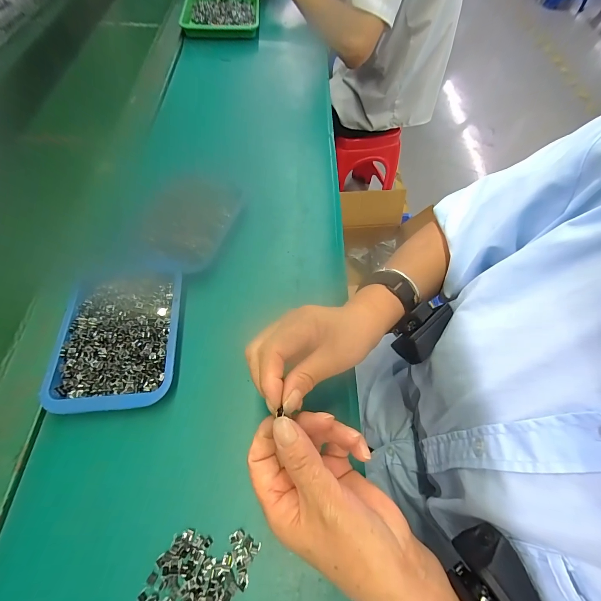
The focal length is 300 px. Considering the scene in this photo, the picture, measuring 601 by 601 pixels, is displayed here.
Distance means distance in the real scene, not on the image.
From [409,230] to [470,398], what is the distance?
1035 mm

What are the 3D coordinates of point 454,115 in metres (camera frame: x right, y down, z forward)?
(1.096, -1.315, 2.108)

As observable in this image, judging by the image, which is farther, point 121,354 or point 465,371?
point 121,354

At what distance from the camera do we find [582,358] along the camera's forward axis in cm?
16.7

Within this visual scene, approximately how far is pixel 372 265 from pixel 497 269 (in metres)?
0.987

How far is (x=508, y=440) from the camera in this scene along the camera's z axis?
195 mm

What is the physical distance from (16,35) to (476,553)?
1.138 m

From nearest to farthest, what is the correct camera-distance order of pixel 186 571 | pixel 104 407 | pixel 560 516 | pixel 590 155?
1. pixel 560 516
2. pixel 590 155
3. pixel 186 571
4. pixel 104 407

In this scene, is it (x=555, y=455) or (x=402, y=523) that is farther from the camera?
(x=402, y=523)

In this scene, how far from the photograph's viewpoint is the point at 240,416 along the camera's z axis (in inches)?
13.54

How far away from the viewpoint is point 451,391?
0.849 feet

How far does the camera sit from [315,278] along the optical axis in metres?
0.361

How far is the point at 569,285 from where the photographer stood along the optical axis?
18.6cm

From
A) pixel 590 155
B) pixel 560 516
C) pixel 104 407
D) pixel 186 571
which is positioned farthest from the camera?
pixel 104 407

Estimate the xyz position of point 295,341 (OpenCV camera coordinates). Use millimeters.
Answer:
(-3, 30, 215)

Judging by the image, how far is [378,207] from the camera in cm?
108.5

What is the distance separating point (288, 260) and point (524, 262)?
244mm

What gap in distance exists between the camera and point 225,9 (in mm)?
682

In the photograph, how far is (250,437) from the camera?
1.102 feet

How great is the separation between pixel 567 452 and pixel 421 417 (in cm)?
15.6

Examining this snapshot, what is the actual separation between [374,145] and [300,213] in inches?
32.30

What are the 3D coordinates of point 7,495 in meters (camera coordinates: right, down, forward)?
(-0.247, 0.164, 0.250)

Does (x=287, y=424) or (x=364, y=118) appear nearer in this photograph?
(x=287, y=424)
